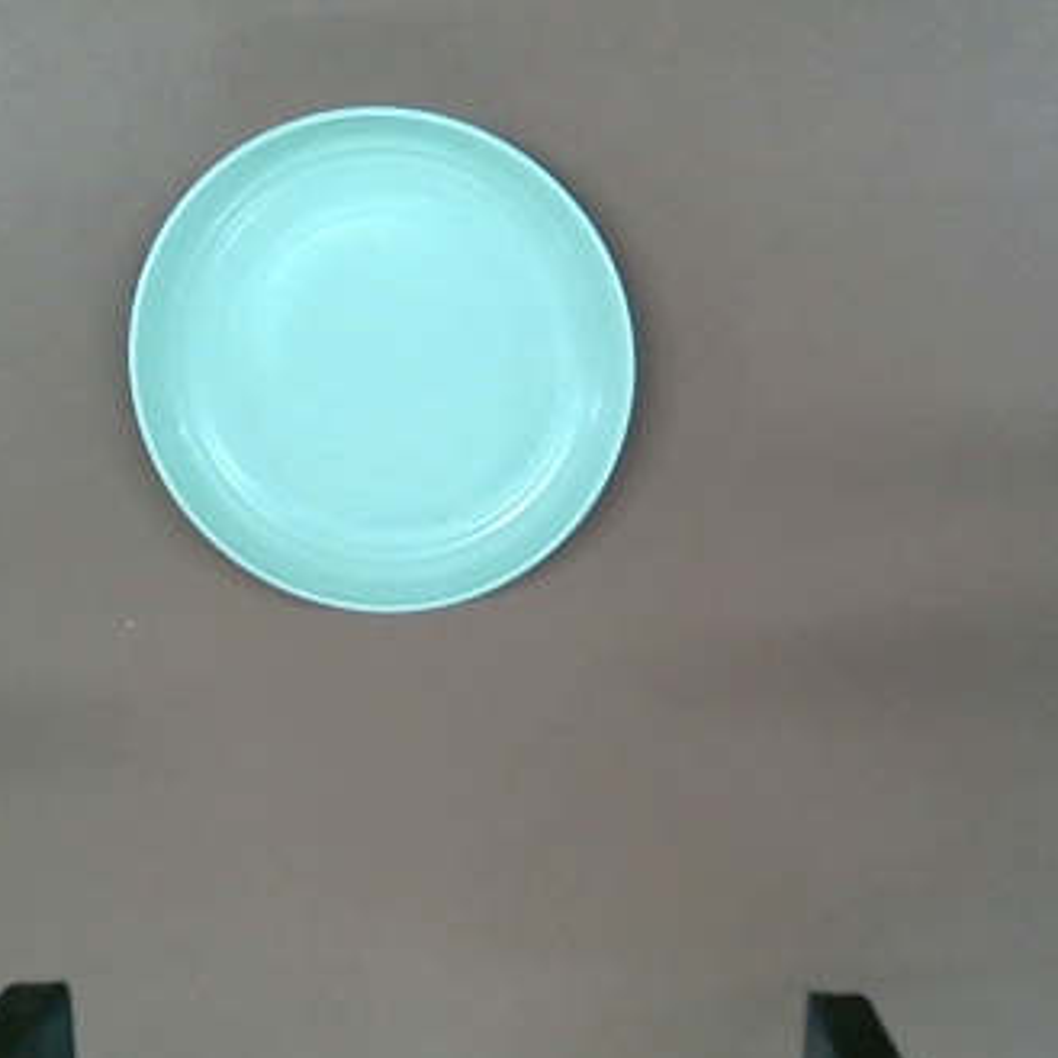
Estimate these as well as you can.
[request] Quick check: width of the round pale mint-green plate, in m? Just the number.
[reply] 0.197
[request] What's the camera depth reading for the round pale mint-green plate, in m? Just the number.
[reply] 0.511
